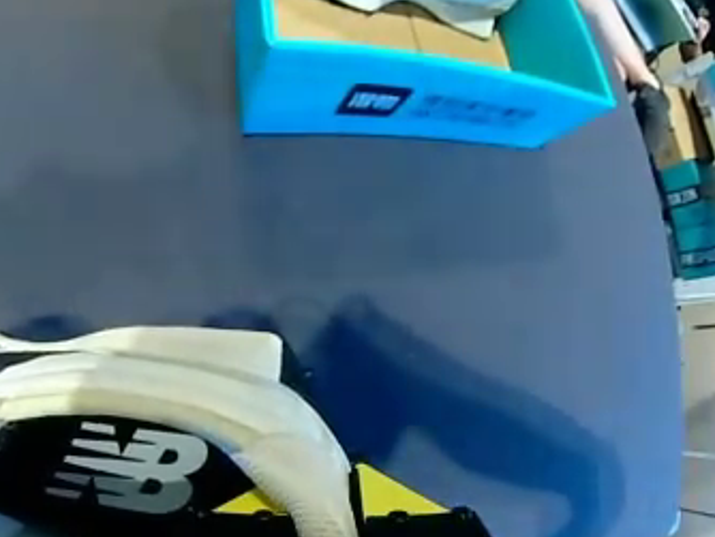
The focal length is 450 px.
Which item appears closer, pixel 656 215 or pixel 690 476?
pixel 656 215

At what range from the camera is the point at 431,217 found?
0.462 meters

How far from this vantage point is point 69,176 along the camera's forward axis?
1.104 ft

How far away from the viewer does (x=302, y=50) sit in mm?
284

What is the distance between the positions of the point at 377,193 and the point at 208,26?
25.3 cm

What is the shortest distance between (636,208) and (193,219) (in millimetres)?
637

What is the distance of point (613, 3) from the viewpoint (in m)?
0.927

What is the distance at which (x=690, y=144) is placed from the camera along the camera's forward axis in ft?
4.097

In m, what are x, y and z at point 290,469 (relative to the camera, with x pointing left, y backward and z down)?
(0.014, -0.087, 0.042)

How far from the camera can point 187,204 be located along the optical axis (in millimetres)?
373

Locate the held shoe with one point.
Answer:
(157, 377)

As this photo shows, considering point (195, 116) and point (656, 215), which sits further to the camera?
point (656, 215)

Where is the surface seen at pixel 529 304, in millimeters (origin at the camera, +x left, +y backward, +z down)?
(-199, -494, 40)

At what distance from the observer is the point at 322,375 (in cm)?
39.3

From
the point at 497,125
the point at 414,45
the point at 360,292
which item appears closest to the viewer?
the point at 360,292

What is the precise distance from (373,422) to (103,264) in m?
0.281

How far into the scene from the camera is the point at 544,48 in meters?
0.487

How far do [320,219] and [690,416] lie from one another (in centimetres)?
202.5
